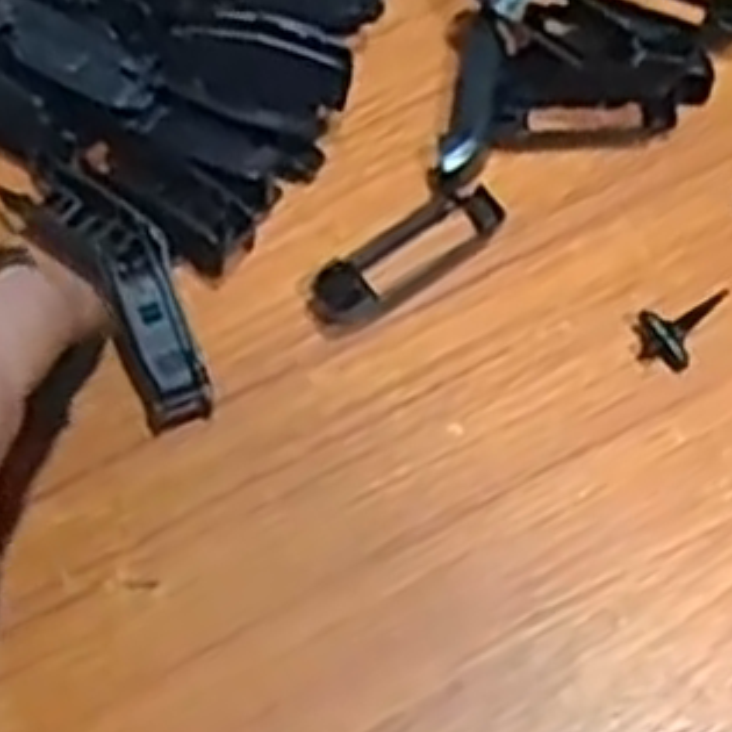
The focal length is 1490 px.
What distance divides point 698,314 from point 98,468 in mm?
165

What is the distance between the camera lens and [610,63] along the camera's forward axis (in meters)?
0.41

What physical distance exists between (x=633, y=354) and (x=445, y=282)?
0.06m

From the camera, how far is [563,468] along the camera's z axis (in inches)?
15.21

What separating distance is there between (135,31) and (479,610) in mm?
181

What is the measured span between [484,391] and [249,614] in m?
0.09

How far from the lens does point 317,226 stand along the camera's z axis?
1.370ft

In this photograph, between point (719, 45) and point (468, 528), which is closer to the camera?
point (468, 528)

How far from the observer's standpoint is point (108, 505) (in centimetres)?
39.0

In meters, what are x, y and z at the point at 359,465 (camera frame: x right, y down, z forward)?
(-0.002, 0.026, 0.389)

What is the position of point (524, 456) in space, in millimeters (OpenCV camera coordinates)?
(41, 24, 388)

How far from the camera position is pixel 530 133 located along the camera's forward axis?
427 mm

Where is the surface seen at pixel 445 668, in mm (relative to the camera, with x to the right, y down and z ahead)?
(20, 75, 366)

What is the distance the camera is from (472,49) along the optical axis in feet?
1.42

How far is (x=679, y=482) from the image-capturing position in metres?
0.38

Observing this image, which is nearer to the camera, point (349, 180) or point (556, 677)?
point (556, 677)

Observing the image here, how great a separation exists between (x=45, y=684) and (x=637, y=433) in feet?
0.54

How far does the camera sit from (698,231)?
16.24 inches

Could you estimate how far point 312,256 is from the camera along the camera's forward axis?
0.41 metres

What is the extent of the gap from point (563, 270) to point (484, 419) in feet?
0.16
